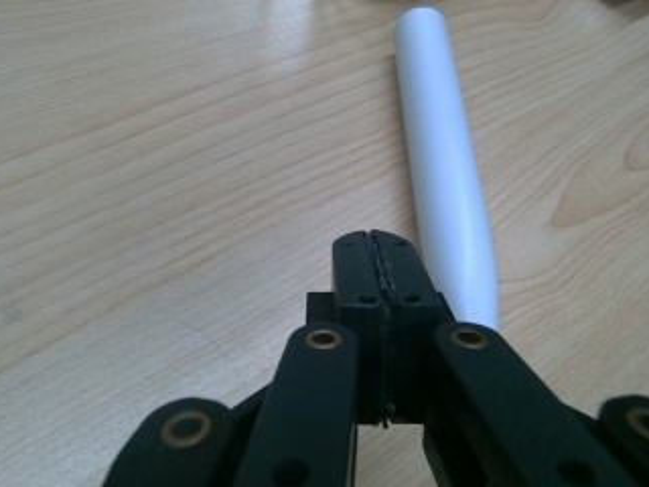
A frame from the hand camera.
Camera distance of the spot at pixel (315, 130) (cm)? 19cm.
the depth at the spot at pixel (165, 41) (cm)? The spot at pixel (165, 41) sits about 20cm away.
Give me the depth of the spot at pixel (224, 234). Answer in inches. 6in from the camera.
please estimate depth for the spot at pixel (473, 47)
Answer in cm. 23cm or so.
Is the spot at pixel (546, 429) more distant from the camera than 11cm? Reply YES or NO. NO
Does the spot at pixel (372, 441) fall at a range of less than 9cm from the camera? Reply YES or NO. NO
